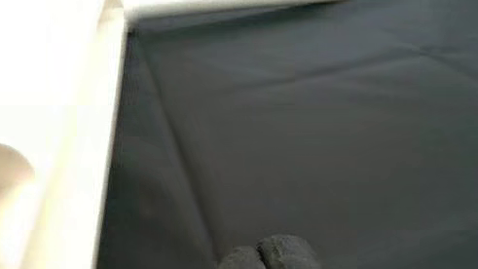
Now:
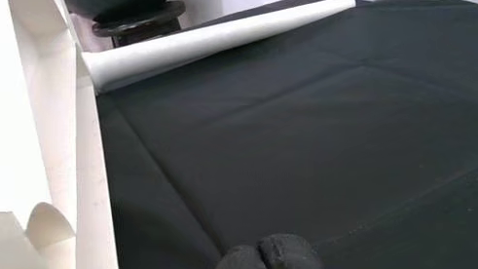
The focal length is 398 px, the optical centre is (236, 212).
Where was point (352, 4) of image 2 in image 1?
out of view
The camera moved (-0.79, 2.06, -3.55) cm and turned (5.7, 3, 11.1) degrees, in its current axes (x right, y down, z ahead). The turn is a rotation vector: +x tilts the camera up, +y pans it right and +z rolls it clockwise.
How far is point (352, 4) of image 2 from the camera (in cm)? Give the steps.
Match in image 1: out of view, so can't triangulate
Estimated depth ≈ 68.0 cm
